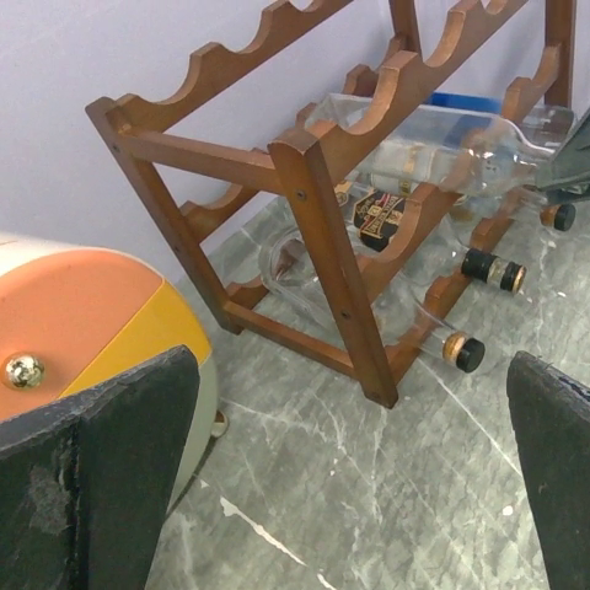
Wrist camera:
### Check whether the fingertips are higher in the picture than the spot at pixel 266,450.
yes

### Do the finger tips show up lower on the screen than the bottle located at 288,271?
yes

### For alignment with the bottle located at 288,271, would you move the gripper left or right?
left

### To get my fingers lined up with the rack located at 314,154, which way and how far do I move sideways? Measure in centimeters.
left by 3 cm

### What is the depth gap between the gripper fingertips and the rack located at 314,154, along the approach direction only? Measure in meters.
0.17 m

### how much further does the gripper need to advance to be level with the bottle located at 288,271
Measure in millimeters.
298 mm

